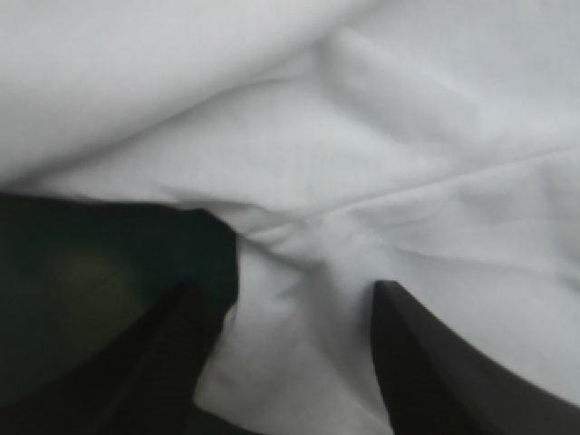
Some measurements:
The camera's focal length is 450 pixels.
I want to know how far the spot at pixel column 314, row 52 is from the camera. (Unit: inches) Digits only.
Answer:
4
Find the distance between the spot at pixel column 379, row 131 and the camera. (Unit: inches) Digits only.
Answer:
4
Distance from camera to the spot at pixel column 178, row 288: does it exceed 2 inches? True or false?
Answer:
true
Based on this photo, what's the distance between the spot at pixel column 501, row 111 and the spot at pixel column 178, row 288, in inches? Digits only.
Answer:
4
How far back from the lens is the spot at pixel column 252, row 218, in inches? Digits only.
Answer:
4
